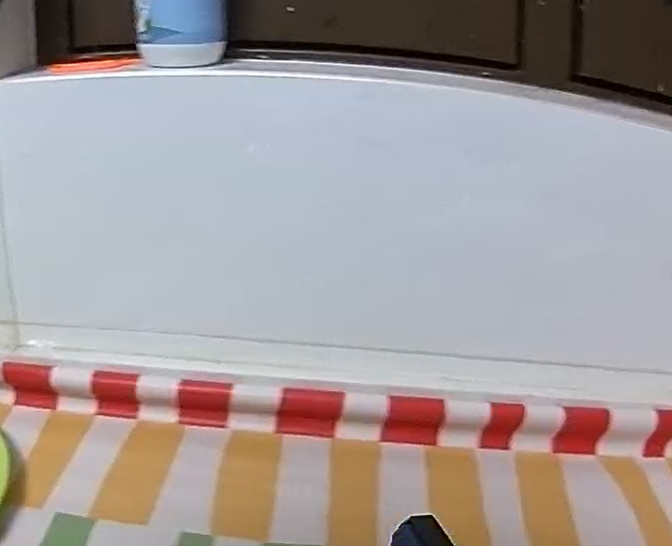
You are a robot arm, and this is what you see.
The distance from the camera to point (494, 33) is 0.43m.
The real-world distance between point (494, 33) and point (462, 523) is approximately 0.34m.
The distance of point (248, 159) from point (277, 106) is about 0.04m.
